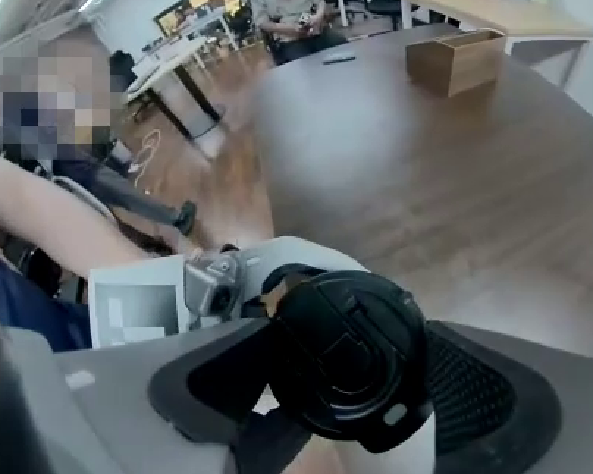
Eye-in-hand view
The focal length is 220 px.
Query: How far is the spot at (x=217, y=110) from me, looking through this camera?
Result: 213.9 cm
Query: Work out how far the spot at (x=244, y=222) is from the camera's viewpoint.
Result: 136.7 cm
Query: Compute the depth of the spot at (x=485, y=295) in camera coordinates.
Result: 21.0 cm
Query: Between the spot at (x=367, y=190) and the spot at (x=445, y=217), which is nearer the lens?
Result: the spot at (x=445, y=217)
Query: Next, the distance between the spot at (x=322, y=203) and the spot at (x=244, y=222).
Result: 107.6 cm
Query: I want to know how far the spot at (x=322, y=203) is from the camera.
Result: 35.3 cm
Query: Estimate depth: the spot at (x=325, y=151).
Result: 39.5 cm
